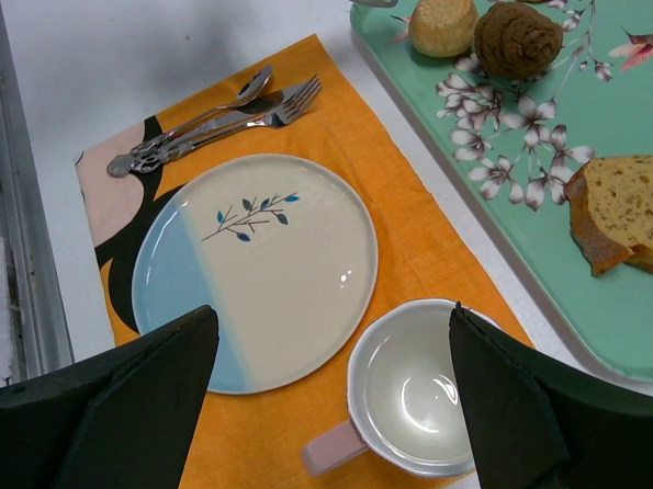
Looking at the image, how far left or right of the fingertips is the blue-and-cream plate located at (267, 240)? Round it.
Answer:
left 7 centimetres
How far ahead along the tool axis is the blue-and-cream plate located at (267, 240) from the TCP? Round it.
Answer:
approx. 17 centimetres
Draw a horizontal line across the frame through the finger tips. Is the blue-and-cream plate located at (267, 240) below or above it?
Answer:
above
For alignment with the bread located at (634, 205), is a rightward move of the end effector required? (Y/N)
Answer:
Y
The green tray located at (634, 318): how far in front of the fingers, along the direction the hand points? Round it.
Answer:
approx. 8 centimetres
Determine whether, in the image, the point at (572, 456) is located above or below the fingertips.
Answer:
below
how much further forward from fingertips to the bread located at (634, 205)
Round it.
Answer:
approx. 15 centimetres
